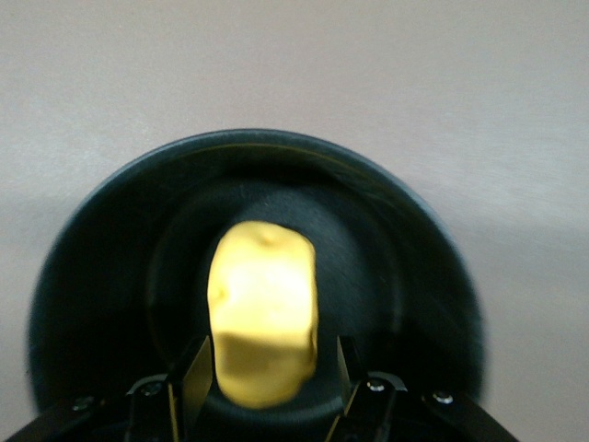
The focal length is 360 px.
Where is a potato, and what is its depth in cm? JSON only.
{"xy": [262, 308], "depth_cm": 16.7}
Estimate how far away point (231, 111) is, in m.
0.21
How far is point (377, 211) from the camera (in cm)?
19.8
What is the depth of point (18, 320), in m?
0.23
